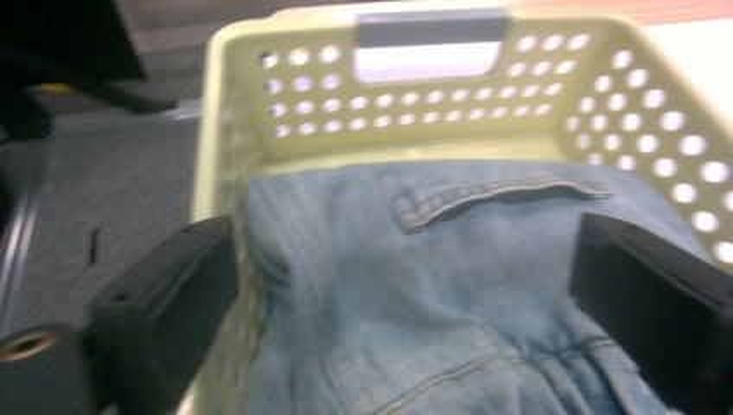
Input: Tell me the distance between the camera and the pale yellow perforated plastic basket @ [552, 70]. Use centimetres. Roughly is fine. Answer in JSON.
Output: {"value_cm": 21}
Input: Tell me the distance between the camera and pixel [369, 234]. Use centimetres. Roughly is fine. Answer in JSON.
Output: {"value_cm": 15}
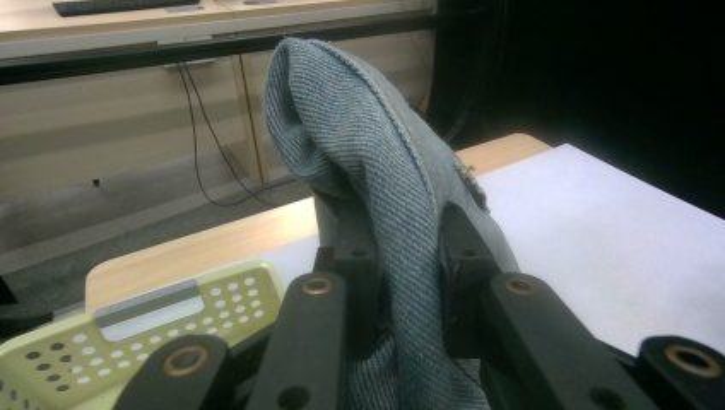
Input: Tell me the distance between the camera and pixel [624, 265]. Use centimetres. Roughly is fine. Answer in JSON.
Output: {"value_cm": 46}
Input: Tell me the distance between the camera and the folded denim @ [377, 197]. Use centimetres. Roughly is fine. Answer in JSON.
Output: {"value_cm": 9}
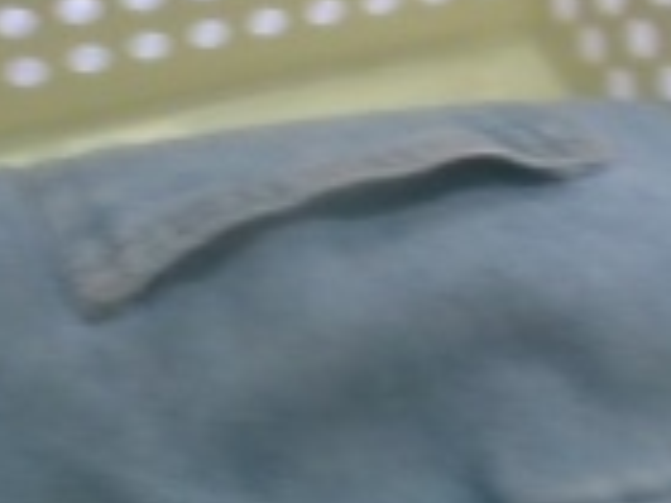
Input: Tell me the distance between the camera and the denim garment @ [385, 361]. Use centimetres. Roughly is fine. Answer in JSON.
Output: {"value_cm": 17}
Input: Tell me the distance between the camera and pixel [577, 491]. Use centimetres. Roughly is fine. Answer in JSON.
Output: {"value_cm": 16}
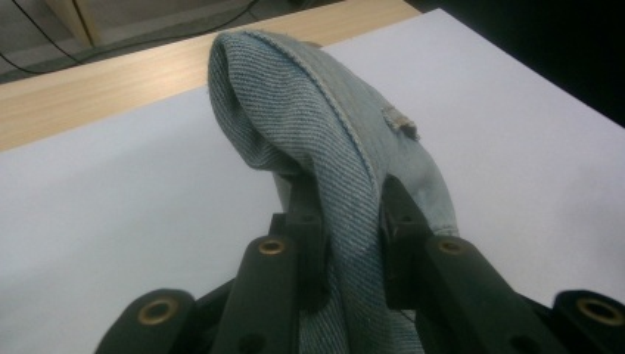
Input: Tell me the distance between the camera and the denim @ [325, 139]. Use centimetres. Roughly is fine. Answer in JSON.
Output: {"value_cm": 9}
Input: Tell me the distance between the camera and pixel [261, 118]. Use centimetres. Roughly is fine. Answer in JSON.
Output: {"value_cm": 10}
